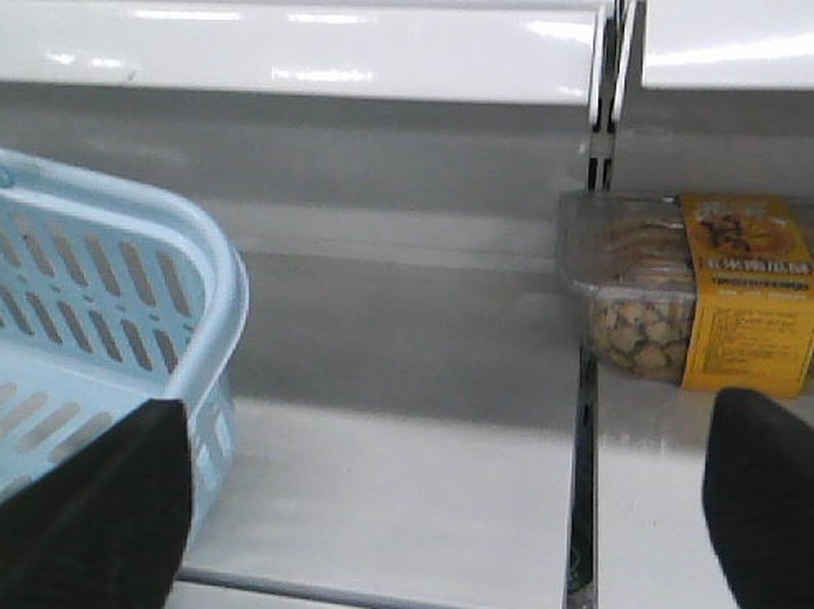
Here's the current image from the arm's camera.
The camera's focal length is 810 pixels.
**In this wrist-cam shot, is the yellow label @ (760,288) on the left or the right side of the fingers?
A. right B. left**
A

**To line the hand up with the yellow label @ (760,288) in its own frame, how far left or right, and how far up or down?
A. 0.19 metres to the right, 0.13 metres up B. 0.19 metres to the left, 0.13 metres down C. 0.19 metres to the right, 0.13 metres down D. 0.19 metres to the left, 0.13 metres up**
C

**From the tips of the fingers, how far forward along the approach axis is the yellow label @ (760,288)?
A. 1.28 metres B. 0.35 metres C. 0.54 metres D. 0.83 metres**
B

